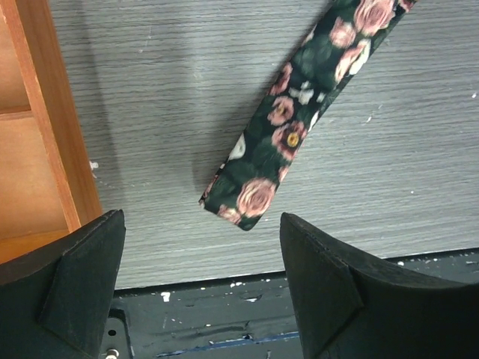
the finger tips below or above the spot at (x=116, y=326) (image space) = above
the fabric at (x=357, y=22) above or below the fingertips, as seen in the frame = above
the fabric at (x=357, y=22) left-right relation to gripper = right
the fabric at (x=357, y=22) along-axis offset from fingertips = 11.3 centimetres
